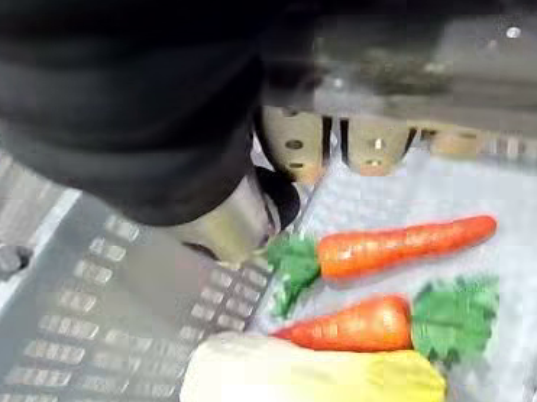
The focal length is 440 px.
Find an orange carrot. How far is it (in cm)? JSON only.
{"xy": [374, 324], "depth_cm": 31.3}
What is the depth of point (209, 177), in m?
0.076
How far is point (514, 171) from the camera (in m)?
0.364
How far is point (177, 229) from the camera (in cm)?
9.1
